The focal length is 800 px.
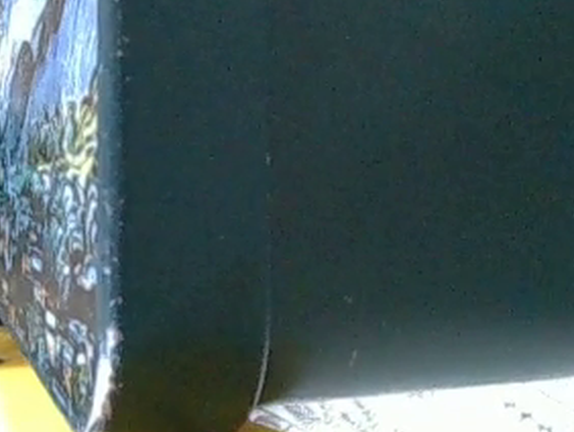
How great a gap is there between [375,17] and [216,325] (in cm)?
3.4

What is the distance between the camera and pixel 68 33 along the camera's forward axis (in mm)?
76

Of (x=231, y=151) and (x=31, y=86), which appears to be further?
(x=31, y=86)

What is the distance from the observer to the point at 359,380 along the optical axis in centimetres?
8.4

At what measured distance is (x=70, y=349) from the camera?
3.21 inches

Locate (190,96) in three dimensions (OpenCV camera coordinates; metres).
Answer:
(-0.008, -0.010, 0.066)

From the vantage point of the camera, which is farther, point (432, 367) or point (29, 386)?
point (29, 386)

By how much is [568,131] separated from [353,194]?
27mm

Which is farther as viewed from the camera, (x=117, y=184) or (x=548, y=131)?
(x=548, y=131)

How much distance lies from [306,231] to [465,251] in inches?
0.71

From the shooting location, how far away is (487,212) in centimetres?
8.4

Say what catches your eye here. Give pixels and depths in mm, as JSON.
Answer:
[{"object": "blue box", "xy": [408, 19], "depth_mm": 80}]

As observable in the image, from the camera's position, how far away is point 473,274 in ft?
0.28

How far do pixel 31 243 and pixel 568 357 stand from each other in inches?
2.67

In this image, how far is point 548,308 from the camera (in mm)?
89

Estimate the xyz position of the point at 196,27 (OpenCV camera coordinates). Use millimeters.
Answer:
(-8, -16, 66)

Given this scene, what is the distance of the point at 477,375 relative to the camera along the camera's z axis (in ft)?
0.30

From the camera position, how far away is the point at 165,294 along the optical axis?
0.07m
